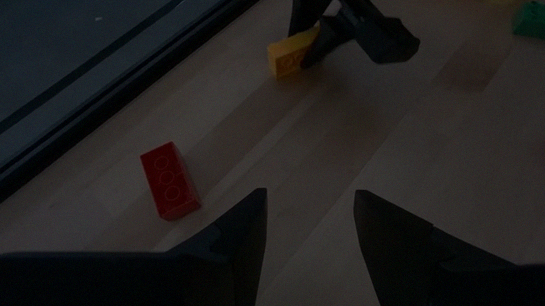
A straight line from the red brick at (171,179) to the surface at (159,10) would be 72.2 inches long.
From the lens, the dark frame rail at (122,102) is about 12.2 inches away.
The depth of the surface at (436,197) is 9.7 inches.
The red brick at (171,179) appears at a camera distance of 9.8 inches.
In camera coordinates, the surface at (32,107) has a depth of 56.6 inches.
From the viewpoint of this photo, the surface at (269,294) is 8.7 inches away.
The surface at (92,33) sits 66.2 inches from the camera.
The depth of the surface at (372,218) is 3.4 inches.
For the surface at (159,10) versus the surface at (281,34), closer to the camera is the surface at (281,34).
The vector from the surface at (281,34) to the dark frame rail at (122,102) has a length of 7.9 inches.
